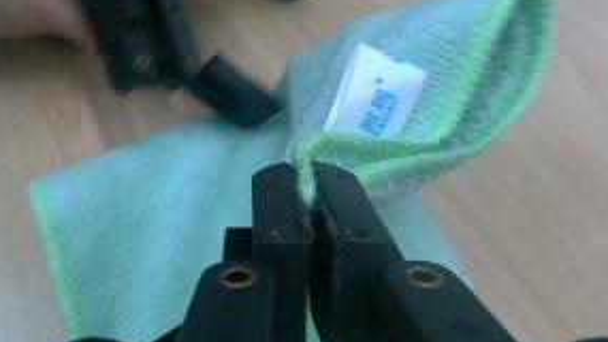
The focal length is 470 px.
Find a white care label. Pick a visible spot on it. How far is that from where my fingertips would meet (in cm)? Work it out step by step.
Where the fingertips would meet: pixel (296, 202), depth ≈ 11.2 cm
White care label: pixel (380, 86), depth ≈ 14.4 cm
Ahead = object depth − fingertip depth = 14.4 − 11.2 = 3.2 cm
Right of the fingertips ≈ 2.9 cm
Down from the fingertips ≈ -3.4 cm
Straight-line distance = √(ahead² + right² + down²) = √(3.2² + 2.9² + (-3.4)²) = 5.5 cm
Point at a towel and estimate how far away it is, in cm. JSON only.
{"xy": [135, 210], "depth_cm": 19.5}
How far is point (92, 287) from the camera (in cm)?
18.3
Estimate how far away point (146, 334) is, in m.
0.172
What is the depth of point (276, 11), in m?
0.266
